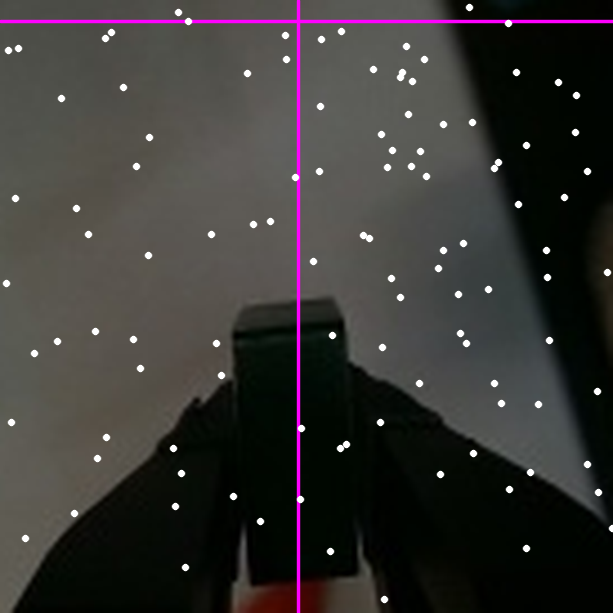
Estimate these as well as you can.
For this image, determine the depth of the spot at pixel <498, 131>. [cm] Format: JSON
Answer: {"estimate_cm": 21.0}
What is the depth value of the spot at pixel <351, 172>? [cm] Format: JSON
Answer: {"estimate_cm": 21.4}
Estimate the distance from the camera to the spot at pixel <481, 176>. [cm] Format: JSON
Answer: {"estimate_cm": 21.0}
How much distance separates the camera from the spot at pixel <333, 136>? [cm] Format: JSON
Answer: {"estimate_cm": 21.4}
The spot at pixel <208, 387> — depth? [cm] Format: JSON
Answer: {"estimate_cm": 22.0}
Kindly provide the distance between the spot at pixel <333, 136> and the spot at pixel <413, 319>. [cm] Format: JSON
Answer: {"estimate_cm": 4.8}
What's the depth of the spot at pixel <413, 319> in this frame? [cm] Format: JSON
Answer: {"estimate_cm": 21.2}
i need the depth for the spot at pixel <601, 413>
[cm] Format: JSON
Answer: {"estimate_cm": 20.9}
